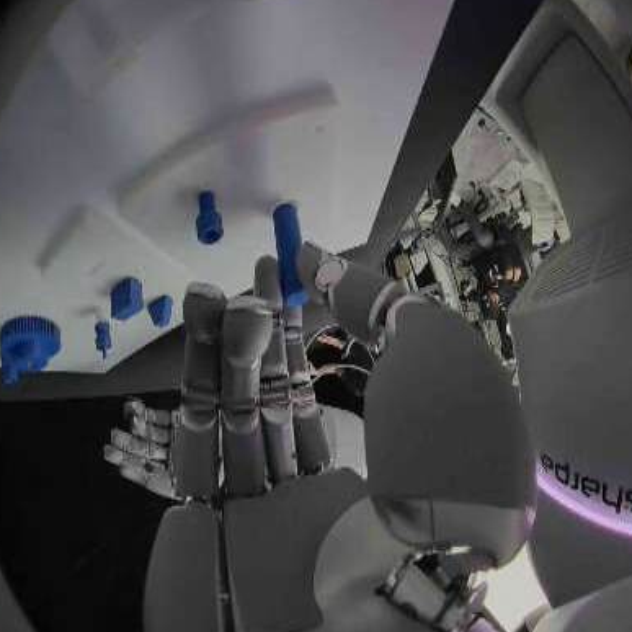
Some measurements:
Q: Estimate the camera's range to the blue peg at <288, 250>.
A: 12.5 centimeters.
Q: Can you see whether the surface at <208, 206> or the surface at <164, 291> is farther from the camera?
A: The surface at <164, 291>.
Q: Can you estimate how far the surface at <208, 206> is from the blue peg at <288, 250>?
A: 4.8 centimeters.
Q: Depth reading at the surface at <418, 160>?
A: 14.8 centimeters.
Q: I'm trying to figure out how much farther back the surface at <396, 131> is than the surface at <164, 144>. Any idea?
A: 3.9 centimeters.
